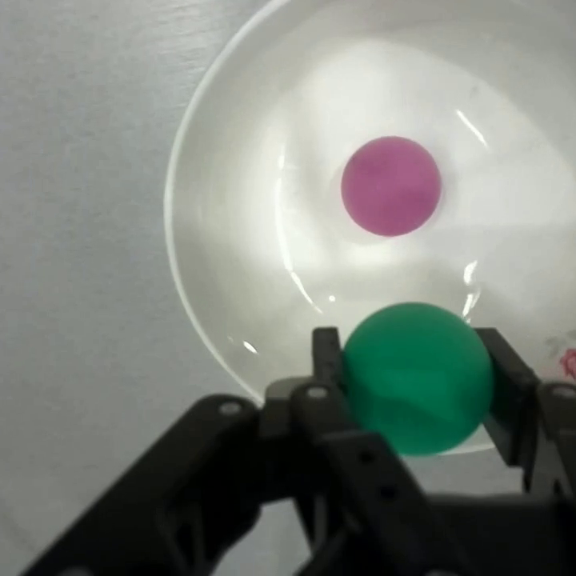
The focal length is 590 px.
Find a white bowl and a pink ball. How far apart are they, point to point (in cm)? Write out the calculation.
White bowl: at (523, 176), depth ≈ 24.0 cm
Pink ball: at (390, 185), depth ≈ 22.7 cm
Difference in the image plane ≈ 5.7 cm
Depth difference = 24.0 - 22.7 = 1.3 cm
Straight-line distance = √(difference in the image plane² + depth difference²) = √(5.7² + 1.3²) = 5.8 cm
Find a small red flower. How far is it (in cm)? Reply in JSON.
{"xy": [574, 362], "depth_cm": 22.1}
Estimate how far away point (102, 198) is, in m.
0.290
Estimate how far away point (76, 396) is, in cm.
34.1
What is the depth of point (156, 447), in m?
0.108
